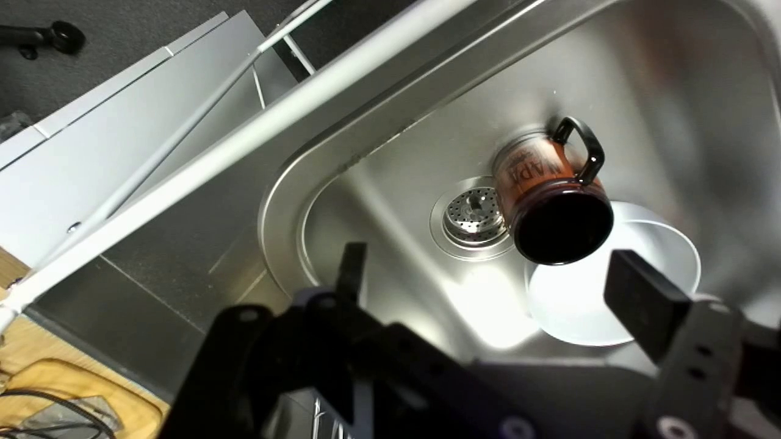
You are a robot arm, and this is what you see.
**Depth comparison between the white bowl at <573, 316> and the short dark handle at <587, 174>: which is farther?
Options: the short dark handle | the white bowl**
the white bowl

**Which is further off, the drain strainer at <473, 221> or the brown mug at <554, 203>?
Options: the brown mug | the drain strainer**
the drain strainer

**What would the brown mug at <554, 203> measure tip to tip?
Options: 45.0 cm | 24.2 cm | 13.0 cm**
13.0 cm

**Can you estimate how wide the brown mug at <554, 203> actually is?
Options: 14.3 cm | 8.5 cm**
8.5 cm

